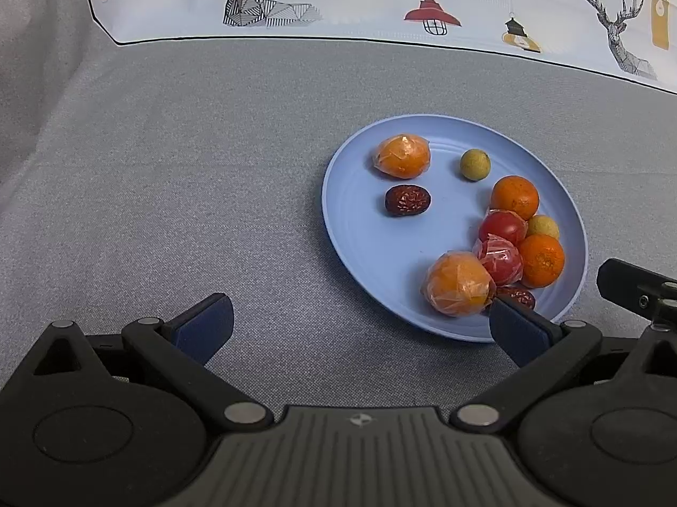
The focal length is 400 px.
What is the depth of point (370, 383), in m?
0.207
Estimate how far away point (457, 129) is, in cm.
33.4
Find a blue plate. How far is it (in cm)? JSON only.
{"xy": [389, 253], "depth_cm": 26.3}
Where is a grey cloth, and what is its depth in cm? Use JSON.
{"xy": [134, 181], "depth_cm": 27.0}
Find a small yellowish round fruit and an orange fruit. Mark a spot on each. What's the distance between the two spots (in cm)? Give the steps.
Small yellowish round fruit: pixel (475, 164), depth: about 30.7 cm
Orange fruit: pixel (542, 255), depth: about 24.3 cm
Offset in the image plane: about 7.2 cm
Depth offset = 30.7 - 24.3 = 6.4 cm
Distance = sqrt(offset in the image plane^2 + depth offset^2) = sqrt(7.2^2 + 6.4^2) = 9.6 cm
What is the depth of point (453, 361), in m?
0.221
